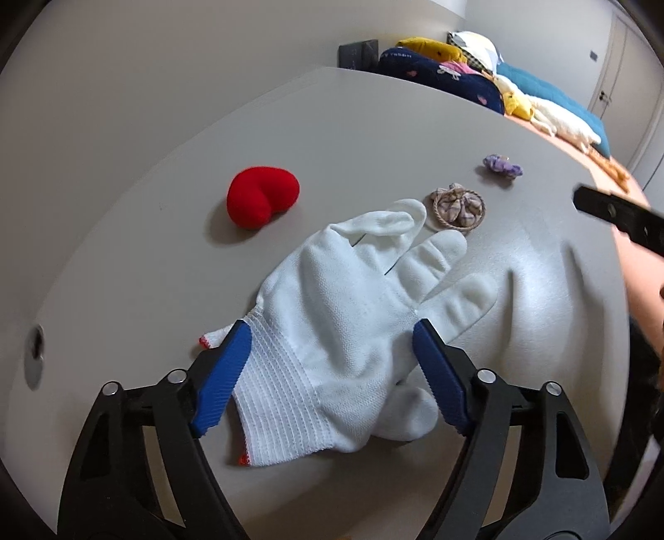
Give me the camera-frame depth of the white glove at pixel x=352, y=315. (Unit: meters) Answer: about 0.116 m
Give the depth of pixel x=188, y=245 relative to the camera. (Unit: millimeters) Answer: about 153 mm
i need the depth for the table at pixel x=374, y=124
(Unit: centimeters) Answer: about 23.1 cm
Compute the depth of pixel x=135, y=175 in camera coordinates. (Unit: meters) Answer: about 0.194 m
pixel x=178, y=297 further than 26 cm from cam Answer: no
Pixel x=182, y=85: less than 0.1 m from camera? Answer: no
